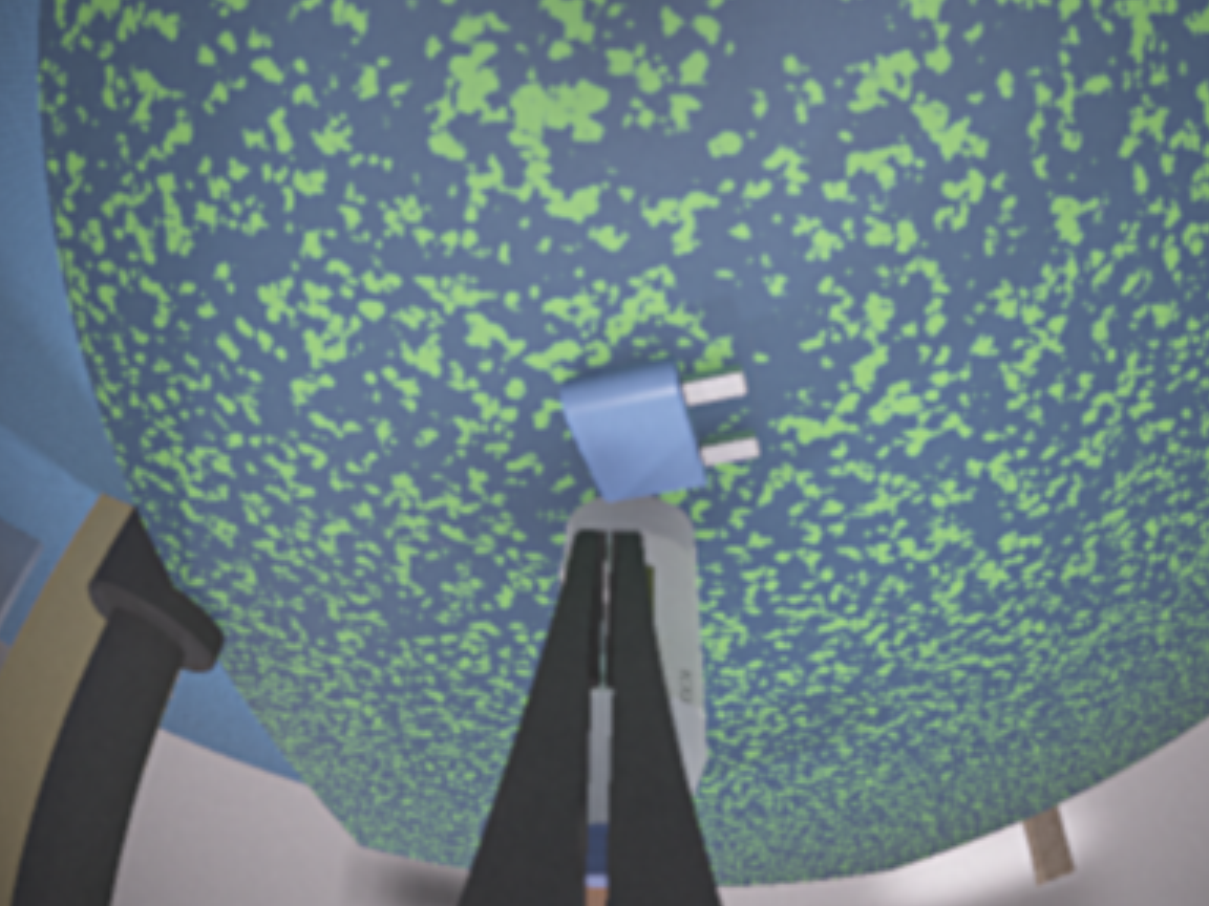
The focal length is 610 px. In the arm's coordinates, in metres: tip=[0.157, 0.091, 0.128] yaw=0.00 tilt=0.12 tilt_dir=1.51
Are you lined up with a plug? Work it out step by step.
Plug: pixel (650, 426)
Going straight down, the gripper lands at: (616, 433)
Offset right in the image ≈ 0.008 m
Offset up in the image ≈ 0.002 m
Image right, in the arm's axes = (cos(yaw), sin(yaw)) = (cos(0.00), sin(0.00)) = (1.000, 0.000)
Image up, in the arm's axes = (-sin(yaw), cos(yaw)) = (0.000, 1.000)
Move = offset right * image right + offset up * image up = 0.008 * (1.000, 0.000) + 0.002 * (0.000, 1.000) = (0.008, 0.002) m
Goal = tip + move = (0.157, 0.091) + (0.008, 0.002) = (0.165, 0.093) m
Length of the move = sqrt(0.008^2 + 0.002^2) = 0.008 m
Lined up (within 0.02 m)? 0.008 < 0.02, so yes
